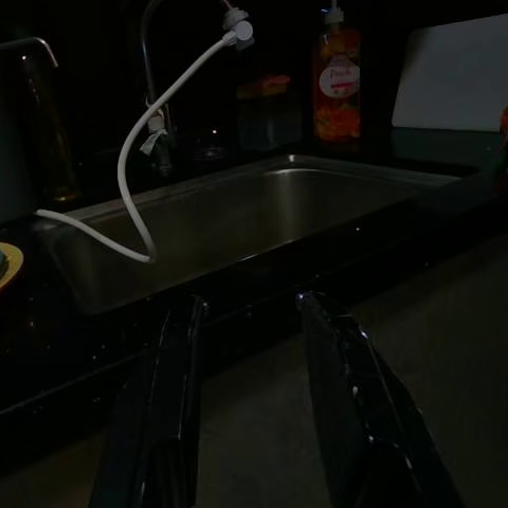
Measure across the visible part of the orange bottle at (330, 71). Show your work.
Real span ≈ 8.4 cm
Opposite edges: (313, 71), (359, 71)
Span in the image = 359 − 313 = 46 px
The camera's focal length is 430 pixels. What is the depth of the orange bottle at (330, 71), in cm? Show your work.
Distance = focal length × real span / span in the image = 430 × 8.4 / 46 = 78.5 cm
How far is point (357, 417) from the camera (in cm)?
6.8
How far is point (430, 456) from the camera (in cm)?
6.1
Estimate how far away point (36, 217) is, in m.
0.650
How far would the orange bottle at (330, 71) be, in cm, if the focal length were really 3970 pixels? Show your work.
Distance = focal length × real span / span in the image = 3970 × 8.4 / 46 = 725.0 cm
